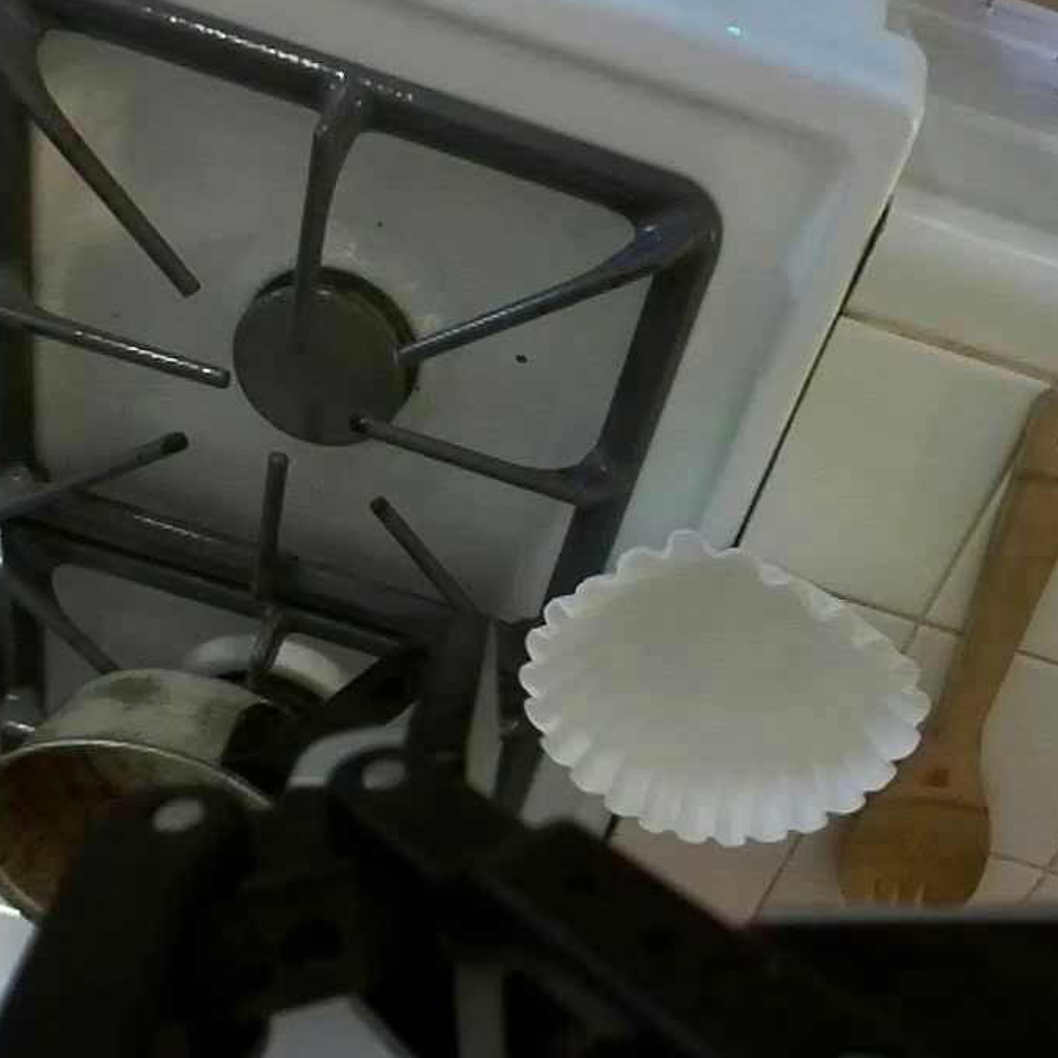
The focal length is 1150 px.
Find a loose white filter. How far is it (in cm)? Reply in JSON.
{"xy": [721, 685], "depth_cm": 48.7}
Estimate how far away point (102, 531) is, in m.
0.494
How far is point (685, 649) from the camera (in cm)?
48.0
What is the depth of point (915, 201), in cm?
38.1
